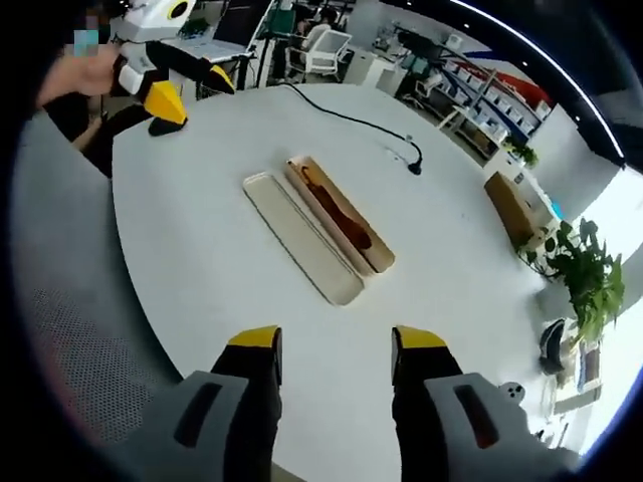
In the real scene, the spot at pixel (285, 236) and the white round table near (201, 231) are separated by 12.0 centimetres, point to point.
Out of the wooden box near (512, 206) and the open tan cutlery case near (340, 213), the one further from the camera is the wooden box.
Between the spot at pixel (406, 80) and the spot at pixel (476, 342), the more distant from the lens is the spot at pixel (406, 80).
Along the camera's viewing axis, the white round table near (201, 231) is 24.9 centimetres out.
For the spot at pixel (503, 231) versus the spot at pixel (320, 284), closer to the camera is the spot at pixel (320, 284).
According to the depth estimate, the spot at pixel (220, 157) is 33.0 centimetres from the camera.
